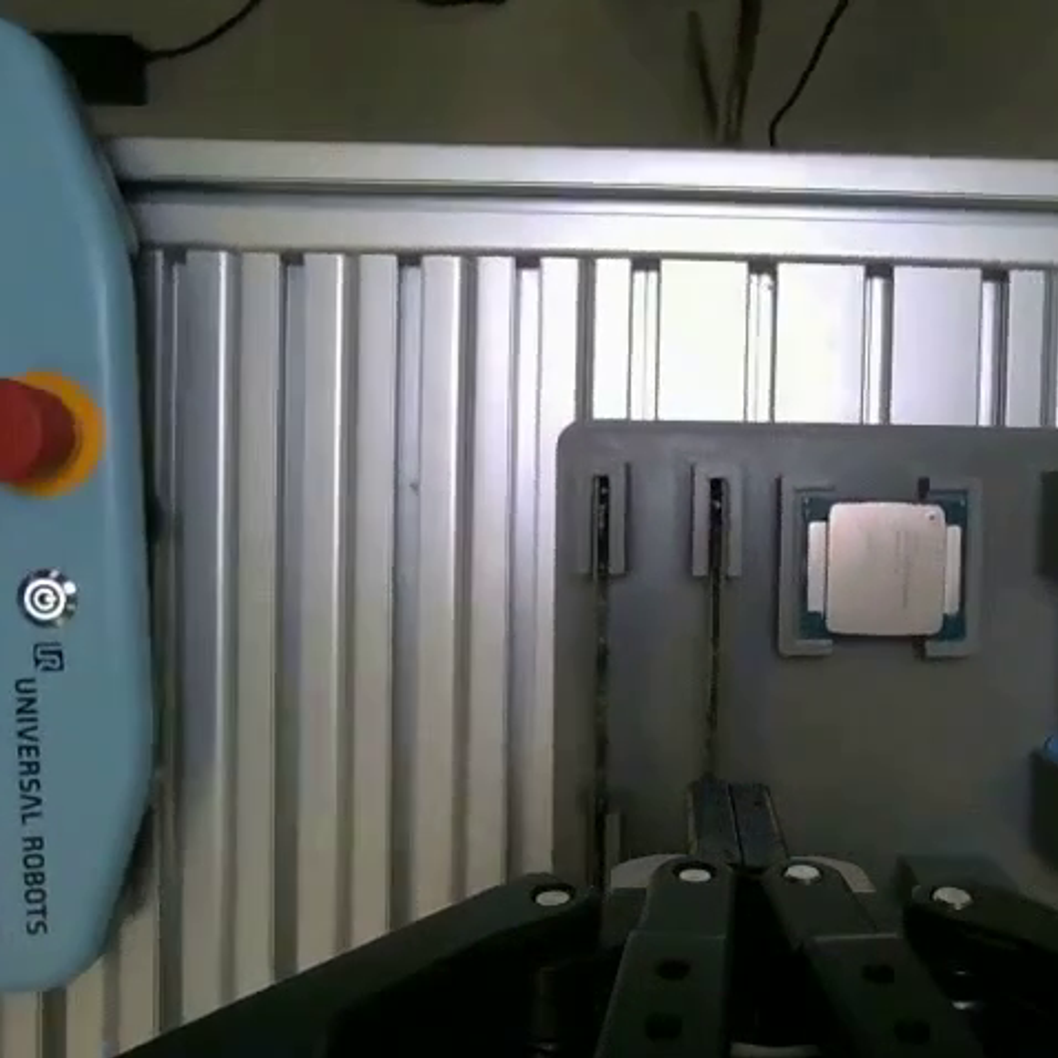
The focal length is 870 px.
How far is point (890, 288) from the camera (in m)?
0.30
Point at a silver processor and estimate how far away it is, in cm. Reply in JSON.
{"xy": [879, 569], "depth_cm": 27.6}
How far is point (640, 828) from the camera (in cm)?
29.0
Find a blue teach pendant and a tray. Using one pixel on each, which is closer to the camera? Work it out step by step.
Blue teach pendant: pixel (45, 510), depth ~ 25.9 cm
Tray: pixel (888, 751), depth ~ 29.1 cm
Comparison: 25.9 < 29.1
Closer to the camera: blue teach pendant
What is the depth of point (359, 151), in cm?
29.3
